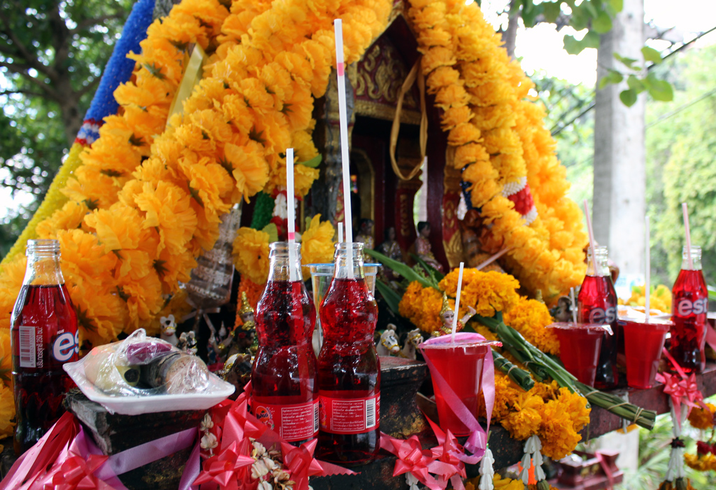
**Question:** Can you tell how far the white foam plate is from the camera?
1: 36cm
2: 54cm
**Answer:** 2

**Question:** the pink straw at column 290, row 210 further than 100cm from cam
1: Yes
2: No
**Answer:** 2

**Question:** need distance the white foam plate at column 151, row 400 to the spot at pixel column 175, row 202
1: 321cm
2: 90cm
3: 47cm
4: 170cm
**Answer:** 3

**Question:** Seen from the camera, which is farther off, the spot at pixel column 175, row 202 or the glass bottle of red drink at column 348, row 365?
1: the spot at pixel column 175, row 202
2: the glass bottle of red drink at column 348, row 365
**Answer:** 1

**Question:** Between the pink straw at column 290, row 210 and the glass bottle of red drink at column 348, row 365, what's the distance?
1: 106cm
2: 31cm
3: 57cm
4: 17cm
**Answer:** 4

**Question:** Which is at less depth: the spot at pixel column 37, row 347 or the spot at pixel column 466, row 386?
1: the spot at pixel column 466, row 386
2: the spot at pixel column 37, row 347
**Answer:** 2

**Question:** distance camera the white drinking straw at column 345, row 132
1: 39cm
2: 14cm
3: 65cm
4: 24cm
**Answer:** 3

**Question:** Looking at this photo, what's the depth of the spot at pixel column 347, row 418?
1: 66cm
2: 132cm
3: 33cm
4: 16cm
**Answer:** 1

